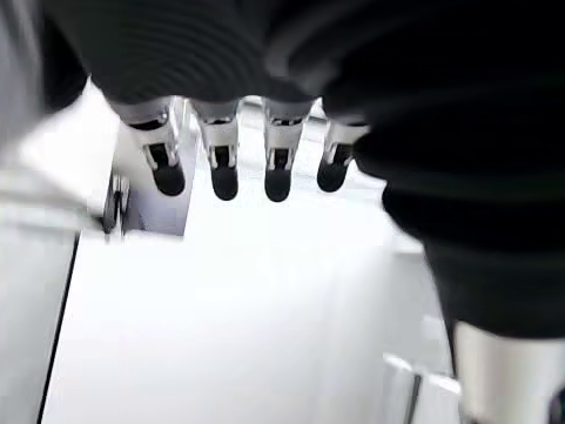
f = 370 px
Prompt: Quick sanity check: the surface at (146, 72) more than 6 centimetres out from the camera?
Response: Yes

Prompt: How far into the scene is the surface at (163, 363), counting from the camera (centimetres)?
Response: The surface at (163, 363) sits about 172.2 centimetres away.

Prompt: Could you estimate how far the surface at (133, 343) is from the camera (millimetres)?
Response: Close to 1739 millimetres.

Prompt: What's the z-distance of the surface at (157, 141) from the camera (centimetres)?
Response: Around 14.5 centimetres.

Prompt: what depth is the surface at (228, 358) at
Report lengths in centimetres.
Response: 174.6 centimetres or so.

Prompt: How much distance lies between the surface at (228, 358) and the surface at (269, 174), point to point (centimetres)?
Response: roughly 174.8 centimetres

